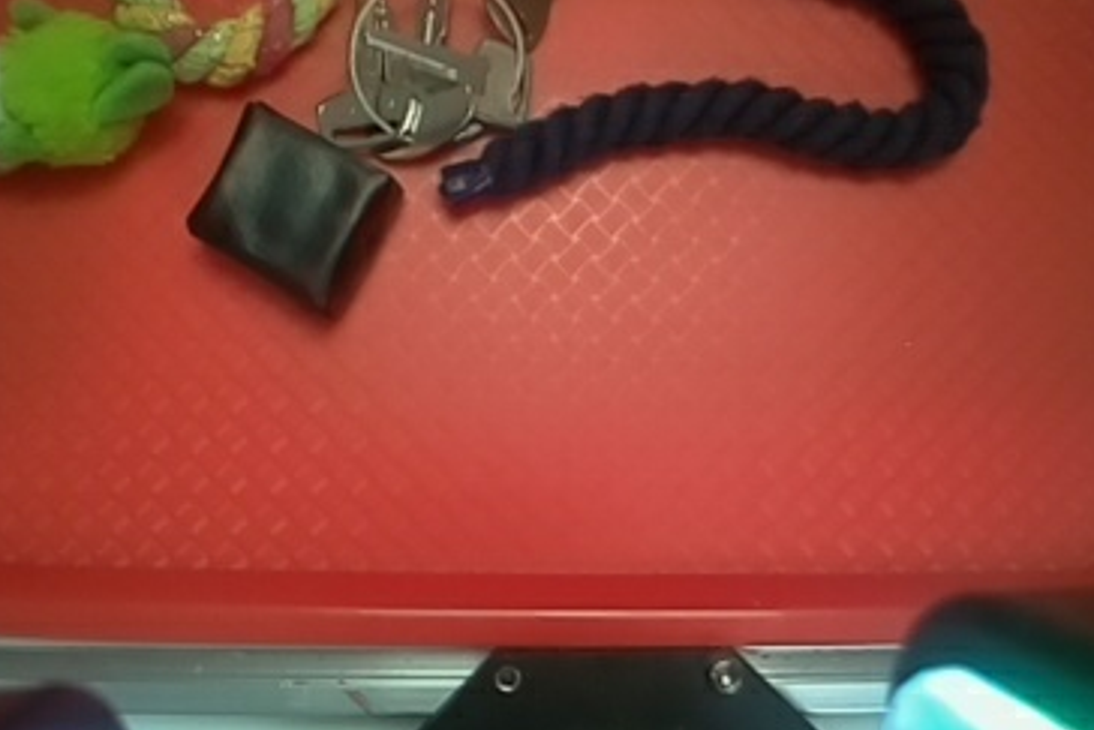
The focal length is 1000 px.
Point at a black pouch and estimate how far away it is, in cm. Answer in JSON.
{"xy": [296, 205], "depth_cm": 26.8}
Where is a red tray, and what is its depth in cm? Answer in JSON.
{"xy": [527, 503], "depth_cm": 28.4}
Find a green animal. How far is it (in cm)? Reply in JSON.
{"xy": [40, 85], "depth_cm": 26.3}
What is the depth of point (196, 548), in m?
0.28
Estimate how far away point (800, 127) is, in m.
0.28
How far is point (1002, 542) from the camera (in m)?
0.29
